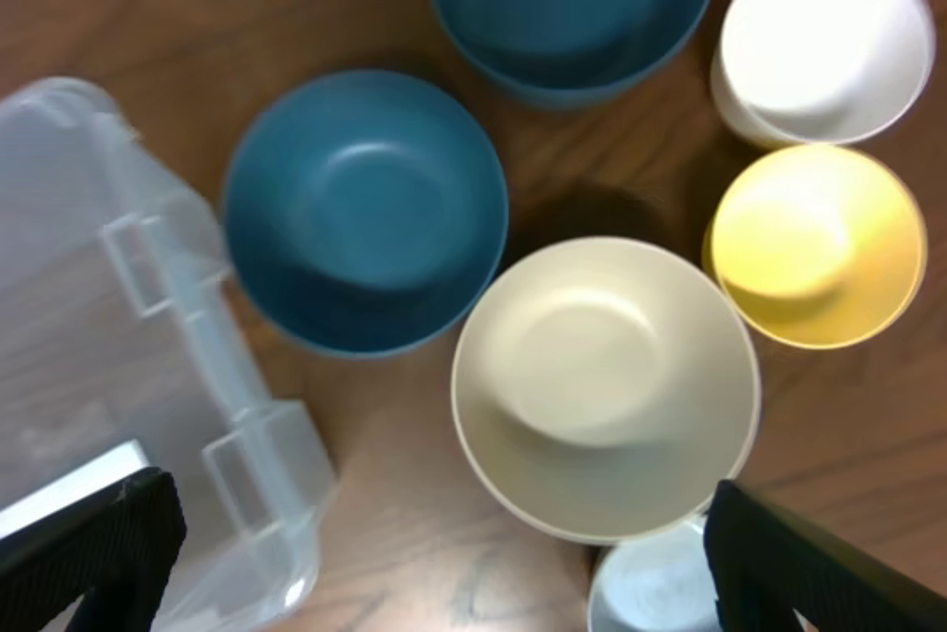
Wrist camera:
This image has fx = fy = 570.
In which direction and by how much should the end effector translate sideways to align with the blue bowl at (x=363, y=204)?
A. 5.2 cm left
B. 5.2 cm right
A. 5.2 cm left
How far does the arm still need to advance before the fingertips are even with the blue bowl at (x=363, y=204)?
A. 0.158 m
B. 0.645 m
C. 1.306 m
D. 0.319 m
D. 0.319 m
